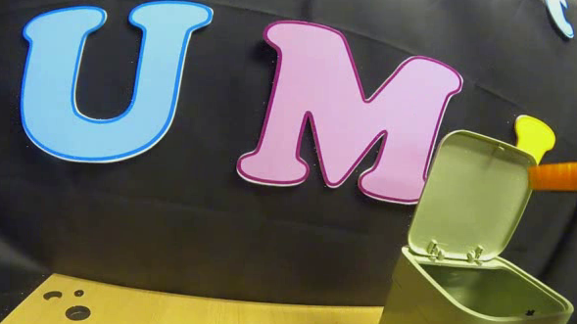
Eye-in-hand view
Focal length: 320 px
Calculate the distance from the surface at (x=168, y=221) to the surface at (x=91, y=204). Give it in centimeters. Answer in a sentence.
The estimated distance from the surface at (x=91, y=204) to the surface at (x=168, y=221) is 15.1 cm.

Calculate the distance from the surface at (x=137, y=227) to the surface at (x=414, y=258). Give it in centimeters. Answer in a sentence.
The estimated distance from the surface at (x=414, y=258) to the surface at (x=137, y=227) is 46.3 cm.

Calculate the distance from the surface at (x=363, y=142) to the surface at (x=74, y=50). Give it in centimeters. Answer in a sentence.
The estimated distance from the surface at (x=74, y=50) to the surface at (x=363, y=142) is 47.5 cm.

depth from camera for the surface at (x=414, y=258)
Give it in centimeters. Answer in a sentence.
Along the camera's viewing axis, the surface at (x=414, y=258) is 37.8 cm out.

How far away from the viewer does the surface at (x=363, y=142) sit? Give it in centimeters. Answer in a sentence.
The image puts the surface at (x=363, y=142) at a depth of 49.7 cm.

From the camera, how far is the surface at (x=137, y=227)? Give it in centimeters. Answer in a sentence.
From where the picture was taken, the surface at (x=137, y=227) is about 50.6 cm away.

